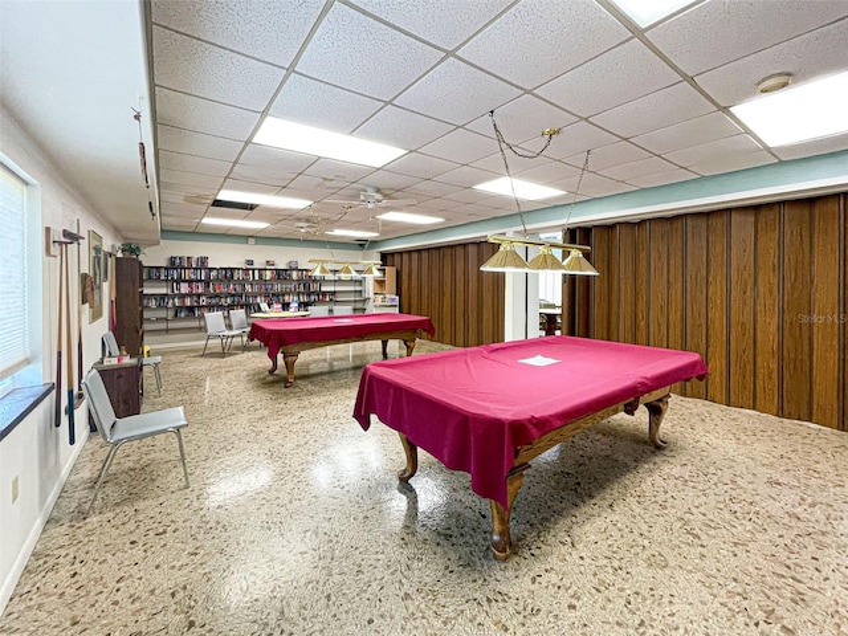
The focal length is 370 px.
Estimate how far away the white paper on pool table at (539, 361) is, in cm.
308.6
